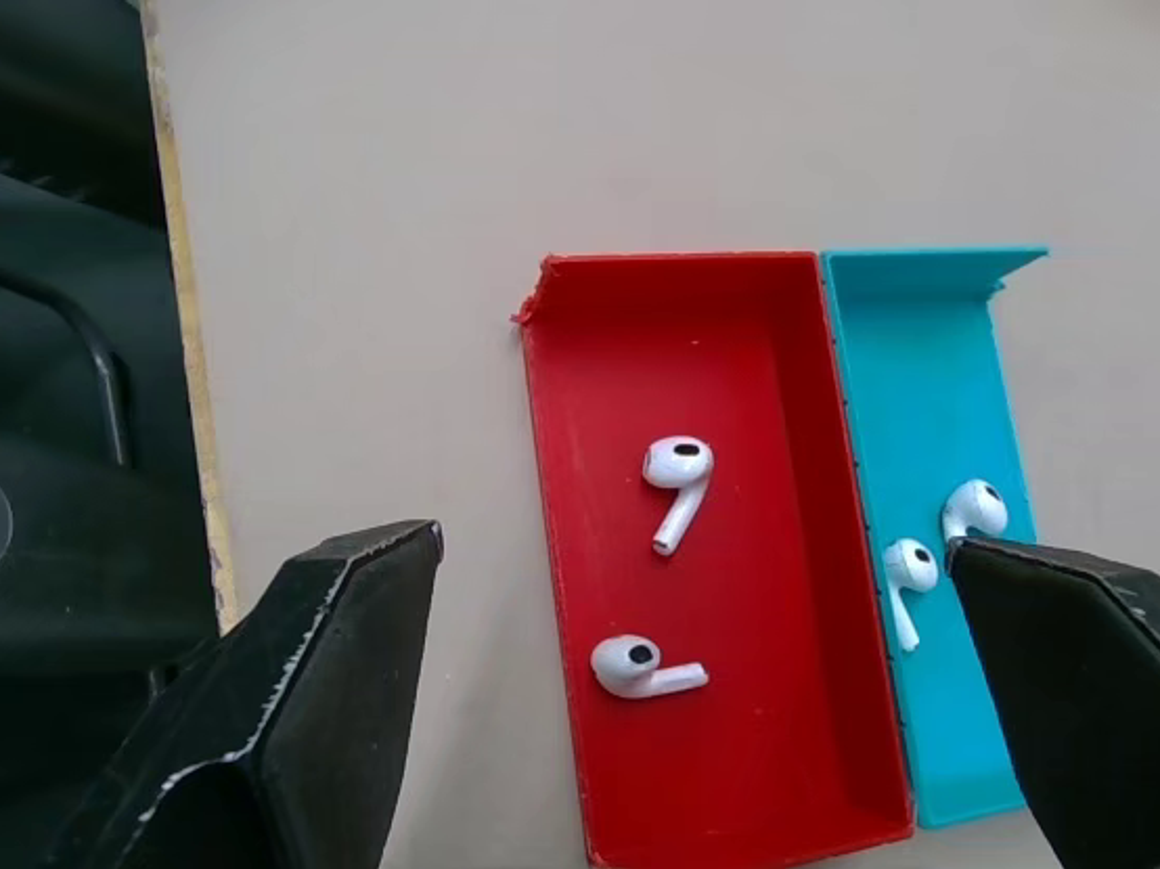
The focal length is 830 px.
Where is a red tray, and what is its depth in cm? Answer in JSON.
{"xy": [765, 769], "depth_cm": 20.8}
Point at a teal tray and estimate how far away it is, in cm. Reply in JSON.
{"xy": [928, 403], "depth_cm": 24.1}
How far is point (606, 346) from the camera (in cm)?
22.0
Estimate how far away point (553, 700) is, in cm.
20.4
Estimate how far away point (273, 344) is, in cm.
20.3
